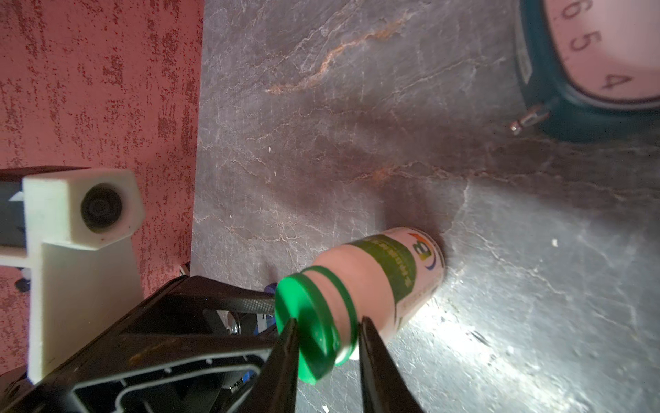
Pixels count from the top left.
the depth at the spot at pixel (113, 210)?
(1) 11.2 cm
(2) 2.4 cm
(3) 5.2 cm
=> (1) 11.2 cm
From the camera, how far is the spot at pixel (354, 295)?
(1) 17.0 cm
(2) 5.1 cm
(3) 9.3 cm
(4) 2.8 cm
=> (3) 9.3 cm
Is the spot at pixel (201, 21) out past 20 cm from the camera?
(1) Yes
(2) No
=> (1) Yes
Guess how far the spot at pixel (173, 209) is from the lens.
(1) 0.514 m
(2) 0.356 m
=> (1) 0.514 m
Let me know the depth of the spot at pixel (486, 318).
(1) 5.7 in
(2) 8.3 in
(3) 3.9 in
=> (1) 5.7 in
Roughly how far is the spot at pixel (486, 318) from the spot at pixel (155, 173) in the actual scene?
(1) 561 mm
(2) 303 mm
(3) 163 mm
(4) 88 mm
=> (1) 561 mm
